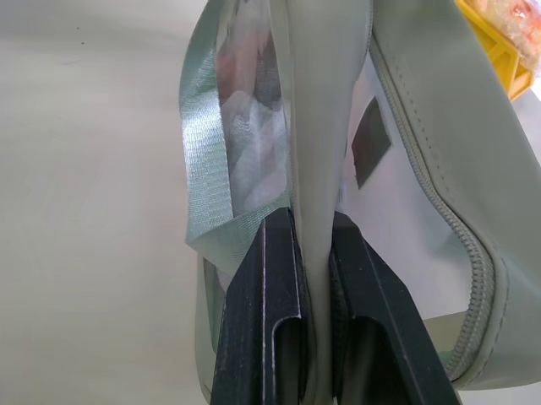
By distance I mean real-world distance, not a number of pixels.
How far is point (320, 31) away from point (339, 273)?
56 mm

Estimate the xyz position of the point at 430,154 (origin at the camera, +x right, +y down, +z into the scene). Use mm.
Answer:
(50, -14, 101)

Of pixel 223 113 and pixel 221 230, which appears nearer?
pixel 221 230

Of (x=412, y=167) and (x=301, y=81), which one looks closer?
(x=301, y=81)

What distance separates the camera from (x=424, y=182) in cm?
10.0

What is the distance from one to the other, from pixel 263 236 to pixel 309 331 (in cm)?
2.1

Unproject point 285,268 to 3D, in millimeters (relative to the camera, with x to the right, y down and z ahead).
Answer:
(4, 13, 63)

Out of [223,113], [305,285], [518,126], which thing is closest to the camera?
[305,285]

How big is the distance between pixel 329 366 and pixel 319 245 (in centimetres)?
2.4

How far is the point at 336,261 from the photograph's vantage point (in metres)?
0.065

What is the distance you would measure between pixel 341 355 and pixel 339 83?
5.8 cm

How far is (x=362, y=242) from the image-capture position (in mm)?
69

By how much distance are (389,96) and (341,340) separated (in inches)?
3.22

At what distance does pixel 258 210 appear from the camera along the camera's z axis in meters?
0.103

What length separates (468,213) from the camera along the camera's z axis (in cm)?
9.0

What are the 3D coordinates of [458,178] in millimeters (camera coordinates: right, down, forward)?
(56, -7, 96)

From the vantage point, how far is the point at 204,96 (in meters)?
0.165

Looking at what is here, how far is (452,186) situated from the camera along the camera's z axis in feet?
0.313

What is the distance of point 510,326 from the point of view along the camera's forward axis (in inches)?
2.73

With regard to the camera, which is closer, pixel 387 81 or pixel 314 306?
pixel 314 306

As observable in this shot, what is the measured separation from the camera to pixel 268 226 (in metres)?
0.072

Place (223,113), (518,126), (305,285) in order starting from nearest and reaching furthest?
1. (305,285)
2. (518,126)
3. (223,113)

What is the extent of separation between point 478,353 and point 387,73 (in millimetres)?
84
